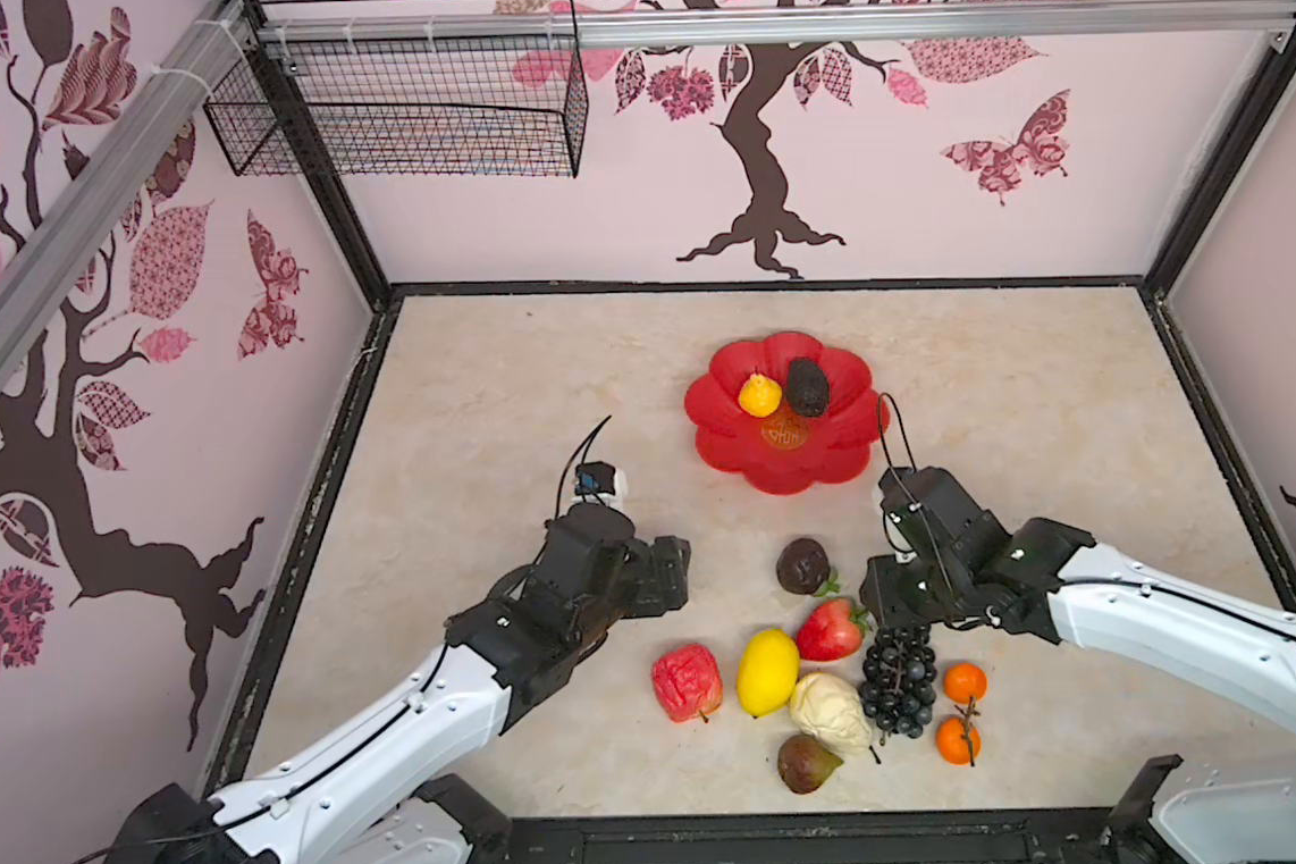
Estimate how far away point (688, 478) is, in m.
1.02
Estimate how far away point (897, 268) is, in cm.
127.2
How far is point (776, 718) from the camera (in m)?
0.82
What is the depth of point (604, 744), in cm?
83.1
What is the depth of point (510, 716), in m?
0.59
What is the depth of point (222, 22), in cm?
86.2
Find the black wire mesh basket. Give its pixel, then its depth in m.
(283, 110), 0.983 m
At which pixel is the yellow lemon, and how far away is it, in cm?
(769, 663), 83.2 cm
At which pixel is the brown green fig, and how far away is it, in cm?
(805, 764), 77.3 cm
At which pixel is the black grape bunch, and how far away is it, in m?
(900, 669), 0.843 m
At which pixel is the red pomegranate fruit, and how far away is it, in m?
(689, 681), 0.808 m
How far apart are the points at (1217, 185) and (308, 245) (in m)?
1.23
